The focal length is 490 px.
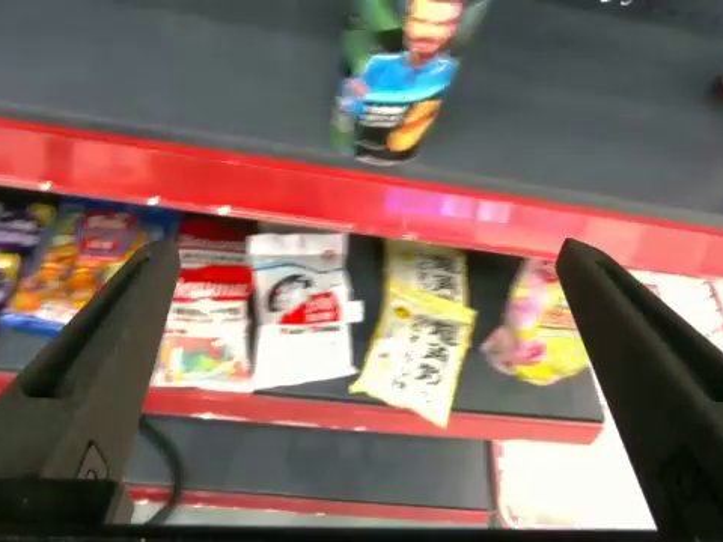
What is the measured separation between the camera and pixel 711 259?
14.18 inches

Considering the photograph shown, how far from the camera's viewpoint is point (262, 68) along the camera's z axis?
1.132ft

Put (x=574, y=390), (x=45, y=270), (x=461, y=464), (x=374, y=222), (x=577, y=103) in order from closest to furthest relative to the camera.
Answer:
(x=374, y=222)
(x=577, y=103)
(x=45, y=270)
(x=574, y=390)
(x=461, y=464)

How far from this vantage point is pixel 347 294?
73.6 cm

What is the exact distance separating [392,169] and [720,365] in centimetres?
23.8

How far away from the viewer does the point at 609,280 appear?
11.1 cm

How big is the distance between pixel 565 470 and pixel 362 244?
2.838 ft

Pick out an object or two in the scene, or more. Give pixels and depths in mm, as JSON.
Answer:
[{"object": "patterned can", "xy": [398, 76], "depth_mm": 261}]

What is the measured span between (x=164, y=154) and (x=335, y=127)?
0.106 m

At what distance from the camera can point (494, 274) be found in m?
0.831

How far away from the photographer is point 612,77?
443 mm

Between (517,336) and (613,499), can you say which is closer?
(517,336)

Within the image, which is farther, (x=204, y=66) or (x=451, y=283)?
(x=451, y=283)

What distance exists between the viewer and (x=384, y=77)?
26.4 centimetres

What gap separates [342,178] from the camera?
298 millimetres

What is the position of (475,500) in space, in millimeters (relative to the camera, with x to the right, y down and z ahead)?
(229, 471, 1022)

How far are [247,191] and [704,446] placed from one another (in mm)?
264

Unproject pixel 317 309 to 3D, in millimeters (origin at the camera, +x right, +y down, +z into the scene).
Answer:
(-63, 54, 674)
